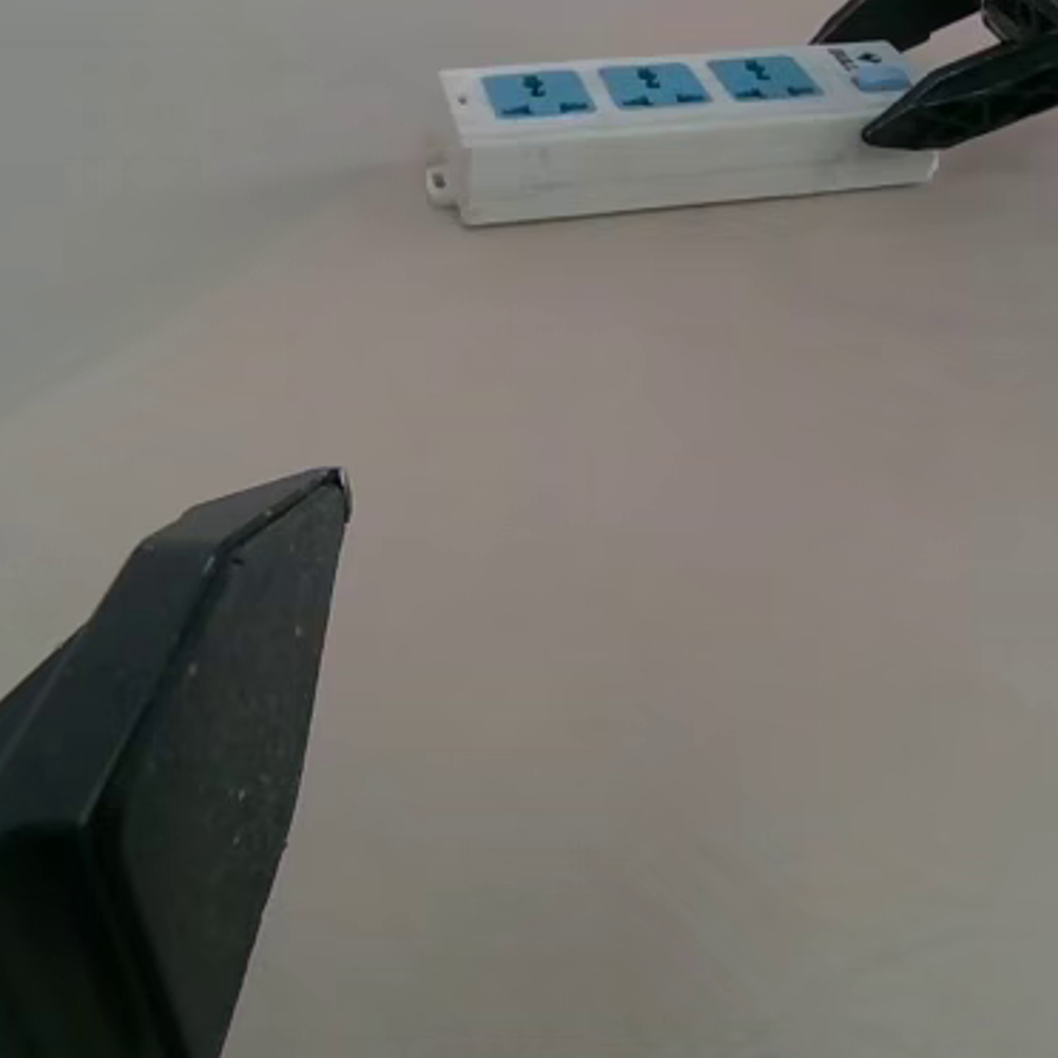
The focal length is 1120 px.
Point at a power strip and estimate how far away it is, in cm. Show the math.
Position in the image: (581, 137)
Endpoints: (447, 148), (870, 118)
Size in pixels = √((870 - 447)² + (148 - 118)²) = 424 px
True size ≈ 14.5 cm
Depth = focal length · true size / size in pixels = 1120 · 14.5 / 424 = 38.3 cm
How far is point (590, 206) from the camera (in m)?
0.379
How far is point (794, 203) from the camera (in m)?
0.403
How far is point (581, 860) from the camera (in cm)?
20.2
